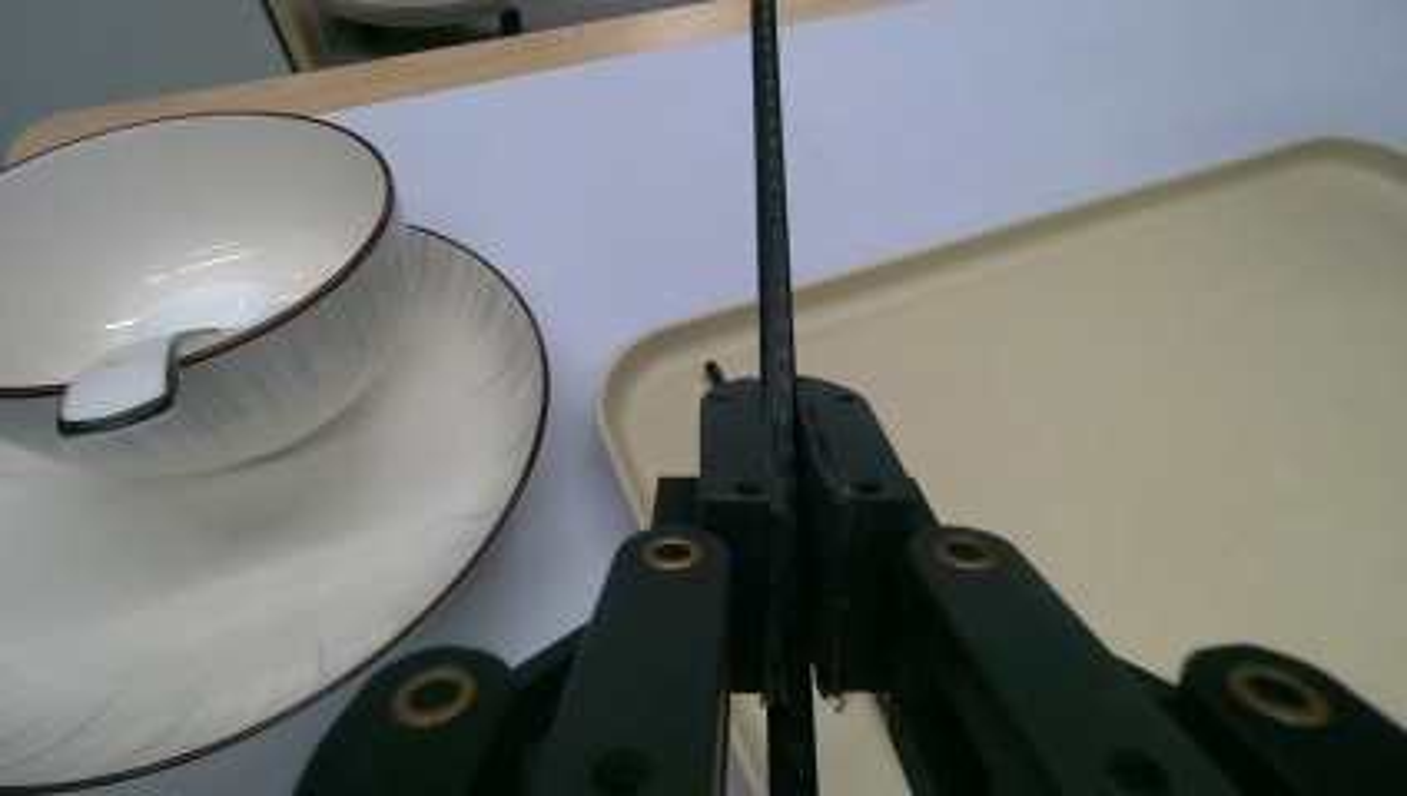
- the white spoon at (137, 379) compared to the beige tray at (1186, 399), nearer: The white spoon.
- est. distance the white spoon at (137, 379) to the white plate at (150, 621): 9.1 centimeters.
